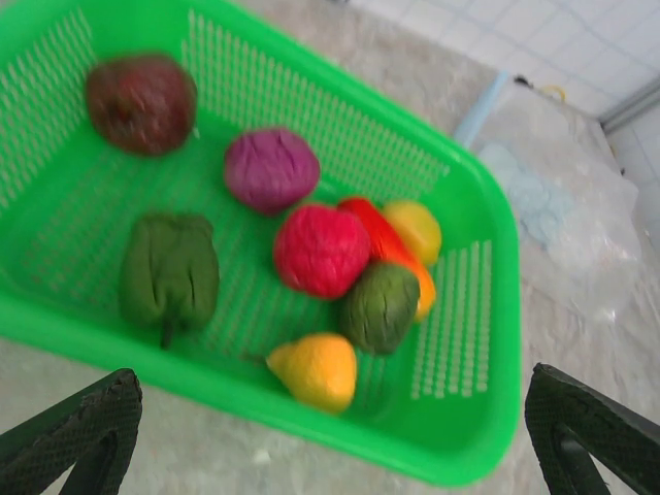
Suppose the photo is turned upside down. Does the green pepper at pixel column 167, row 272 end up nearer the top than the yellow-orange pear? No
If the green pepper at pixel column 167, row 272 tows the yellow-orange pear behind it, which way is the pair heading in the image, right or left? Left
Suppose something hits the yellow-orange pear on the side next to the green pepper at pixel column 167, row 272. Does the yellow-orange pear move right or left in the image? Right
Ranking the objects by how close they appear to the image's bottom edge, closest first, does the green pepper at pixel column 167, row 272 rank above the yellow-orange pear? No
